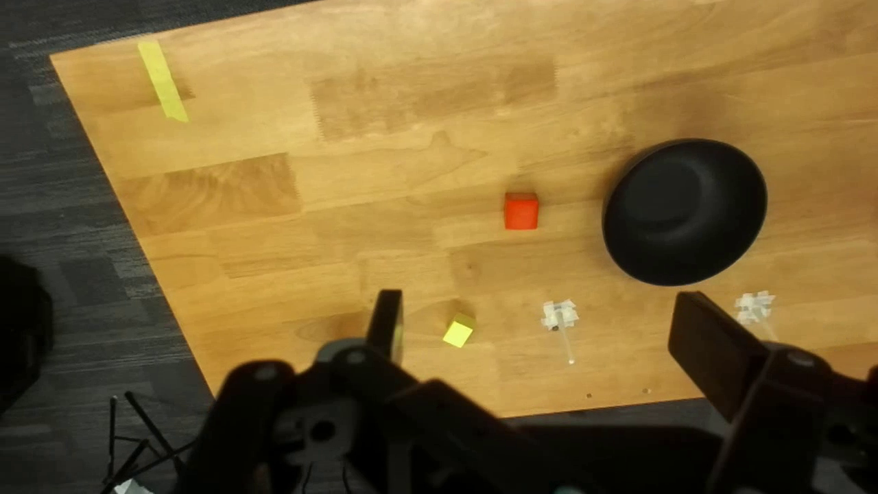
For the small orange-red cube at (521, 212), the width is 4.0 cm.
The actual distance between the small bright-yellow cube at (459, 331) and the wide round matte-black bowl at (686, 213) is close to 31.7 cm.
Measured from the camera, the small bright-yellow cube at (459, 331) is 66.7 cm away.
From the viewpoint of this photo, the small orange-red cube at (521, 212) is 58.3 cm away.
